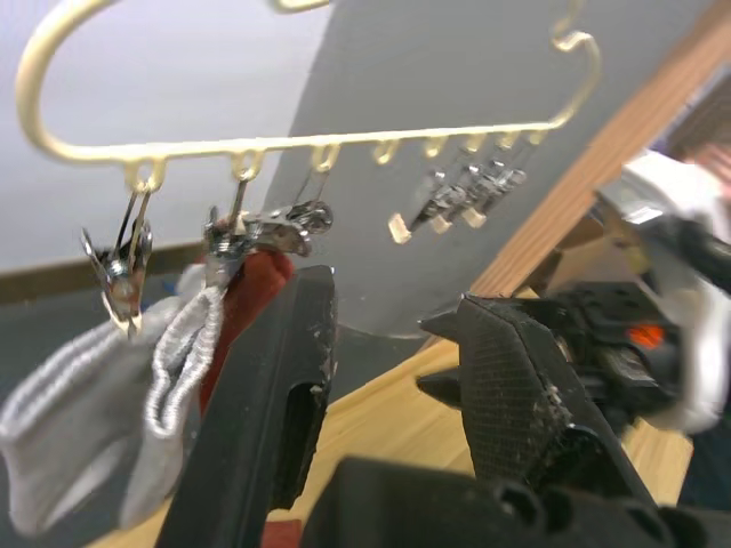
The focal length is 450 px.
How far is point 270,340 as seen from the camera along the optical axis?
0.07 m

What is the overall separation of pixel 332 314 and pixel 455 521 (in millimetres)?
41

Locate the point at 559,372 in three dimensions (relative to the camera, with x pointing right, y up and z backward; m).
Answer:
(0.030, -0.015, -0.072)

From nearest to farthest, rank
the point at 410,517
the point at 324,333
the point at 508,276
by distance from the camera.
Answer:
the point at 410,517 < the point at 324,333 < the point at 508,276

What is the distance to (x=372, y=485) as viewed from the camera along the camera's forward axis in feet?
0.16

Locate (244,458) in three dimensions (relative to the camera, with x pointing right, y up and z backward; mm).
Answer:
(-16, -24, -59)

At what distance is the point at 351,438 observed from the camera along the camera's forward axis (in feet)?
1.24

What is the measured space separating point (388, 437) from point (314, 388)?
0.35 metres

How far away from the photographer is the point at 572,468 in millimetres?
64

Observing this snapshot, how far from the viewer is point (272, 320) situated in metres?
0.08

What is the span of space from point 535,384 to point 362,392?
1.180 feet

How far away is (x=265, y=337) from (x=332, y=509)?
0.03 m

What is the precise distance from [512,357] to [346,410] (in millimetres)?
341

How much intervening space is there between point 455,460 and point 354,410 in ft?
0.31

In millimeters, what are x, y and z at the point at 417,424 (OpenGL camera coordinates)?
(42, -131, -403)

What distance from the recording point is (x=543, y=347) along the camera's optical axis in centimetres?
7.8

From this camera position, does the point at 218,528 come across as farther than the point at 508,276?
No

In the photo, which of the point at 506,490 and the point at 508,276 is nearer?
the point at 506,490

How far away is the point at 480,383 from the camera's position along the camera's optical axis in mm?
85

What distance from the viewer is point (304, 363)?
0.220 ft

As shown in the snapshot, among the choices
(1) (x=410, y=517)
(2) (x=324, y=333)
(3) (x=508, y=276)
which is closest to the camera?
(1) (x=410, y=517)

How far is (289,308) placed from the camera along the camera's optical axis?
0.258 ft
